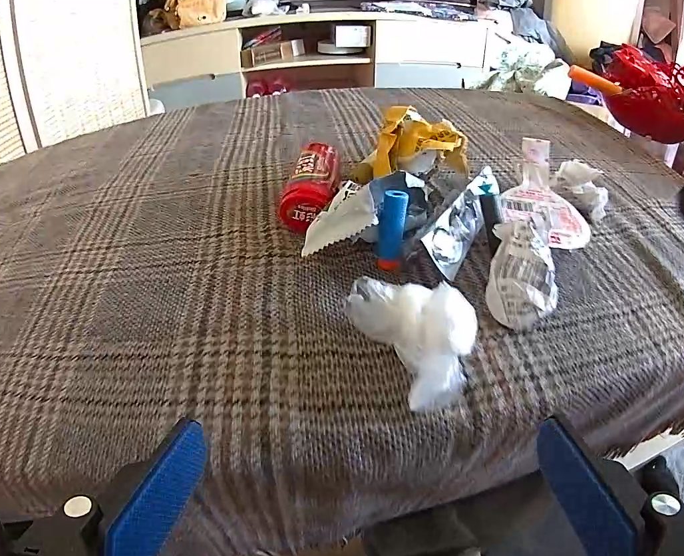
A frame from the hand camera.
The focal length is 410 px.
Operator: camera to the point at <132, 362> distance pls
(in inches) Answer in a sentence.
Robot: From the viewpoint of this photo, the point at <132, 362> is 7.2 inches away.
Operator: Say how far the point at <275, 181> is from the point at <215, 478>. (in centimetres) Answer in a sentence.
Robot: The 3D distance between the point at <275, 181> and the point at <215, 478> comes to 23.7 centimetres.
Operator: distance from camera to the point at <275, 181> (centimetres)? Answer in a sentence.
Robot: Looking through the camera, the point at <275, 181> is about 32.2 centimetres away.
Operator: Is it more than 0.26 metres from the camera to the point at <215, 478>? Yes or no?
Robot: No.
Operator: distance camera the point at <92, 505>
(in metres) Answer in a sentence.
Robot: The estimated depth of the point at <92, 505> from the camera is 0.063 metres.
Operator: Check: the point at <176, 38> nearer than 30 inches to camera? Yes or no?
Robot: No.
